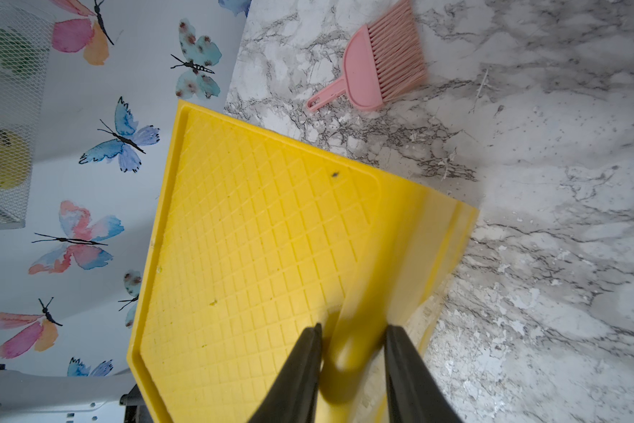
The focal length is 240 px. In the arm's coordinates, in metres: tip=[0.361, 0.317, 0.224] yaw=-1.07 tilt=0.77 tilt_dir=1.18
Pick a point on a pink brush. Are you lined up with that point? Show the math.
Pink brush: at (377, 65)
Going straight down, the gripper lands at: (348, 343)
Gap right in the picture ≈ -0.079 m, after correcting for the viewing angle (in raw pixels, the point is right of the landing spot)
Gap up in the picture ≈ 0.255 m
Picture right, in the arm's axes = (cos(yaw), sin(yaw)) = (cos(-1.07), sin(-1.07)) = (0.480, -0.877)
Picture up, in the arm's axes = (-sin(yaw), cos(yaw)) = (0.877, 0.480)
Move = gap right × picture right + gap up × picture up = -0.079 × (0.480, -0.877) + 0.255 × (0.877, 0.480) = (0.186, 0.192) m
New position = tip + move = (0.361, 0.317) + (0.186, 0.192) = (0.547, 0.509) m
Distance to move = √(0.186² + 0.192²) = 0.267 m
Lined up (within 0.02 m)? 0.267 ≥ 0.02, so no
